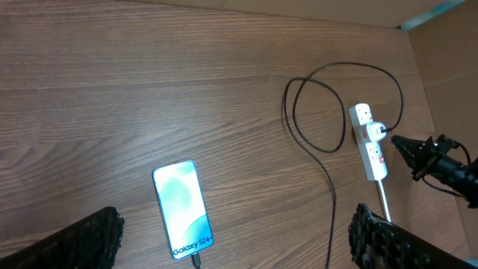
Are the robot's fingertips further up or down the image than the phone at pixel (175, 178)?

down

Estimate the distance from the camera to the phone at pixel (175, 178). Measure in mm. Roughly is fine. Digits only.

430

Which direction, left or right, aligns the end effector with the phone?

left

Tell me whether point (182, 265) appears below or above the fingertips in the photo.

below

